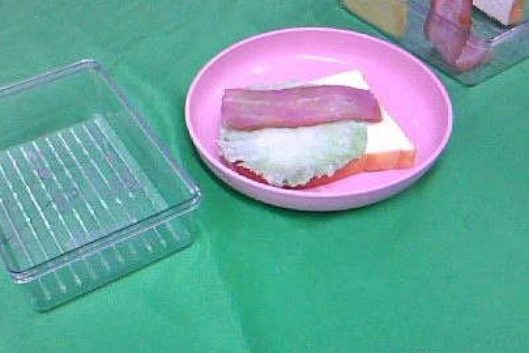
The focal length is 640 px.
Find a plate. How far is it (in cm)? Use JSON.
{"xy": [298, 54], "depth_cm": 58.3}
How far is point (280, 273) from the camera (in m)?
0.444
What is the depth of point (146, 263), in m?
0.450
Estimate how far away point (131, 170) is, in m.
0.516
